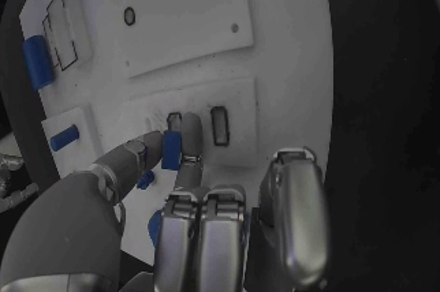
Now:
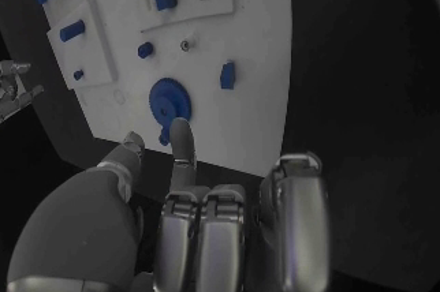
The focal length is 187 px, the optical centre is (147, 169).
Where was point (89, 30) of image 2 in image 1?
[83, 140]
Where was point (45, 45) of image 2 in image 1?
[41, 135]
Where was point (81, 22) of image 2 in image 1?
[75, 128]
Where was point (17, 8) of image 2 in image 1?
[16, 82]
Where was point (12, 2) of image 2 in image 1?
[12, 73]
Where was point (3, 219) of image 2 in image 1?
out of view
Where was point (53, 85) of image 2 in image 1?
[49, 170]
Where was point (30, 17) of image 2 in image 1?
[28, 96]
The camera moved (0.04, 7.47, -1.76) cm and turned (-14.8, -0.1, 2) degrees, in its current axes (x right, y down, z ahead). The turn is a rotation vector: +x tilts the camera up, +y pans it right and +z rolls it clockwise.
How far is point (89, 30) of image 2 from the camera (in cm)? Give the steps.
Match in image 1: (83, 140)
Lens distortion: too large to triangulate
Estimated depth ≈ 23.3 cm
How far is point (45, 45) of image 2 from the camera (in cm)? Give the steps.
Match in image 1: (41, 135)
Lens distortion: too large to triangulate
Estimated depth ≈ 35.0 cm
